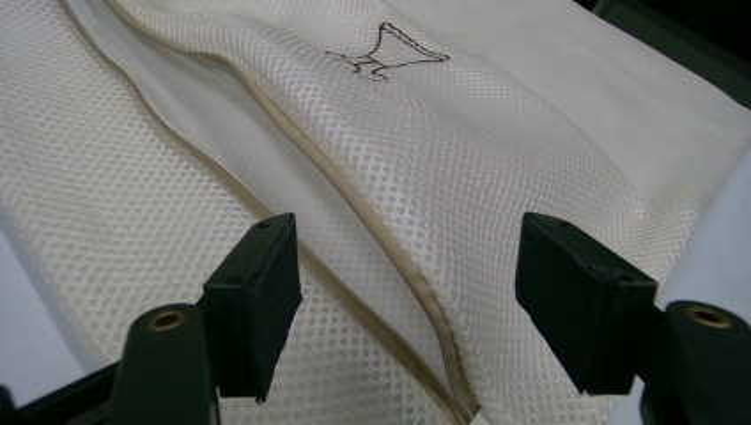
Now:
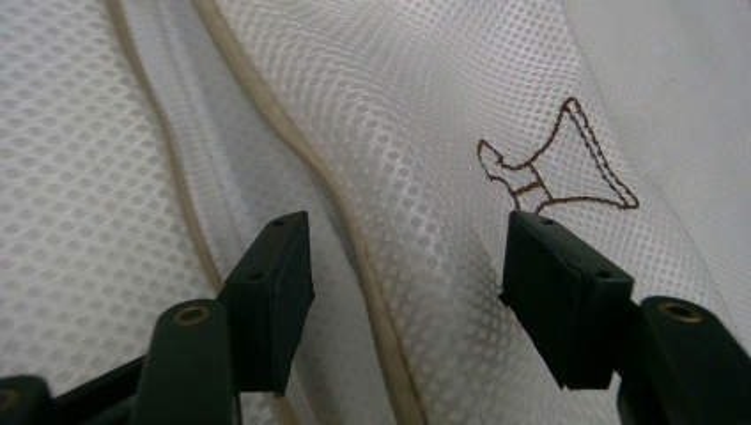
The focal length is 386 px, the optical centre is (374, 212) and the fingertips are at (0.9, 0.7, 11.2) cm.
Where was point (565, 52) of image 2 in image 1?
[373, 4]
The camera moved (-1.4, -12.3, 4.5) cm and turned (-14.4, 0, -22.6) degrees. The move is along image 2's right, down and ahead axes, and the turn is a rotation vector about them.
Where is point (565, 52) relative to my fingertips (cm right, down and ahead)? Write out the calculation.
Match in image 1: (373, 4)
Lens distortion: small
Without the rotation = (373, 4) rotated by (14.4, 0, 22.6) degrees = (490, -121)
Disparity in y = -121 - 52 = -173 px
Pixels from centre = -121 - 212 = -333 px
Depth = (focal length * move down - pixels from centre * move ahead) / disparity = (386 * (-12.3) - (-333) * 4.5) / (-173) = (-4747.8 - (-1498.5)) / (-173) = -3249.3 / (-173) = 18.8 cm
Right of the camera = (x - centre x) * depth / focal length = (565 - 374) * 18.8 / 386 = 9.3 cm
Down from the camera = (y - centre y) * depth / focal length = (52 - 212) * 18.8 / 386 = -7.8 cm
Offset = (right, down, depth) - fingertips = (9.3, -7.8, 18.8) - (0.9, 0.7, 11.2) = (8.4, -8.5, 7.6) cm
Between the fingers? no
